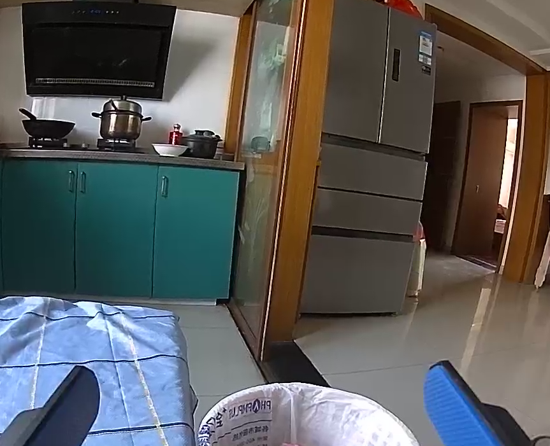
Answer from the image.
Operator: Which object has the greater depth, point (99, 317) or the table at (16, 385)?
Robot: point (99, 317)
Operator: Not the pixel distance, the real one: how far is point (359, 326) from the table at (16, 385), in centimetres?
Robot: approx. 190 cm
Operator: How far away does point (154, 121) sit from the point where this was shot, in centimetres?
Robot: approx. 232 cm
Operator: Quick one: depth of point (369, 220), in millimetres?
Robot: approx. 2111 mm
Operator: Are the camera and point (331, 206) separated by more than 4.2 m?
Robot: no
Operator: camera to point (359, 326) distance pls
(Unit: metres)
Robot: approx. 2.08 m
